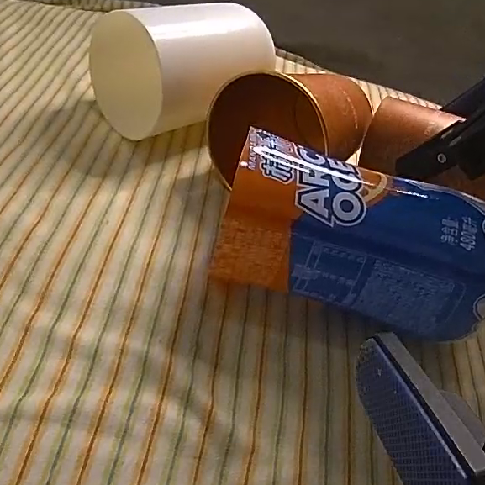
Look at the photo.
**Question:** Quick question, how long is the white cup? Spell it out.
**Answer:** eleven centimetres

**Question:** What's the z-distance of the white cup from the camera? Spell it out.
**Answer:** twenty-five centimetres

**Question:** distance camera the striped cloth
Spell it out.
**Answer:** fifteen centimetres

